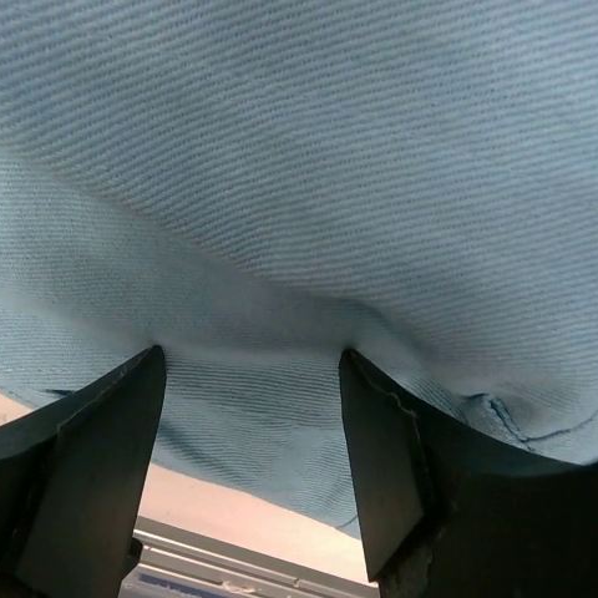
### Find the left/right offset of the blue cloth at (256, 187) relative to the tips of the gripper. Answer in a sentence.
That's 0.003 meters to the right.

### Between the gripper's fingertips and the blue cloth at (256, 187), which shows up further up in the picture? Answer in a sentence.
The blue cloth at (256, 187) is further up in the picture.

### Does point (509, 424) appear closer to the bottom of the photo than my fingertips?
Yes.

